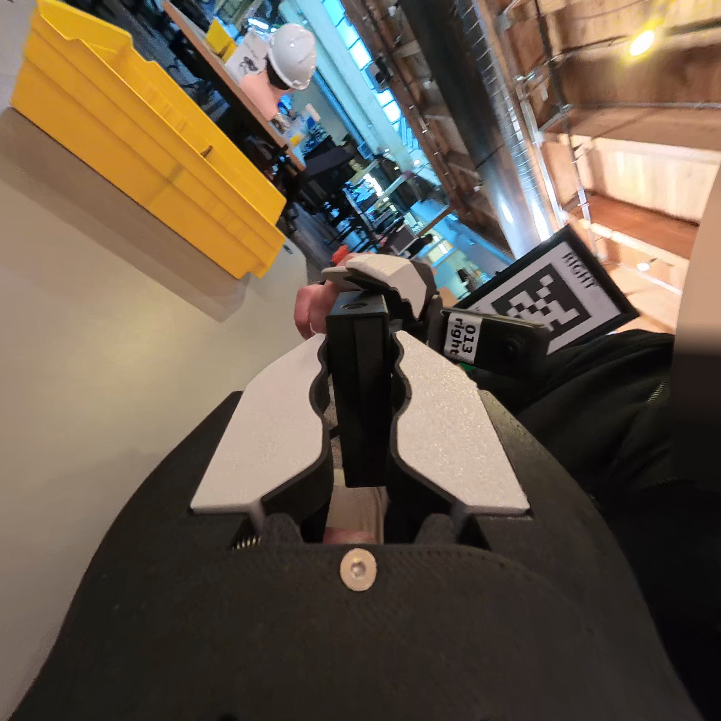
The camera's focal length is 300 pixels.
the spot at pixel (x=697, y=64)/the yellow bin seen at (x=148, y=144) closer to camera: The yellow bin seen at (x=148, y=144).
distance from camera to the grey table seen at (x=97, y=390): 21 cm.
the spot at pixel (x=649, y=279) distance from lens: 396 cm.
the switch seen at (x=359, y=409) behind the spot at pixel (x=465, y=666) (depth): 8 cm.
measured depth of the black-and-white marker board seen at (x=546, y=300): 69 cm.
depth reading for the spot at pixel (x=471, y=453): 7 cm.
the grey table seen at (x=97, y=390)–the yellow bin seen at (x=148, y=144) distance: 29 cm.
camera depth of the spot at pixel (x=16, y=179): 26 cm.
